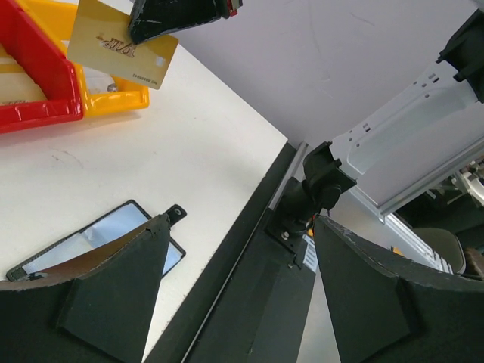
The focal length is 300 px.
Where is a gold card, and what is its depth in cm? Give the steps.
Location: (101, 45)
Endpoints: (110, 74), (129, 19)
Size in pixels = sqrt((129 - 110)^2 + (74 - 19)^2) = 58 px
Real size ≈ 5.1 cm
Distance from the camera = focal length * real size / size in pixels = 300 * 5.1 / 58 = 26.4 cm
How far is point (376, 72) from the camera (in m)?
0.686
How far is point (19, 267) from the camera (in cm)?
27.3
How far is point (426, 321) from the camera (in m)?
0.057
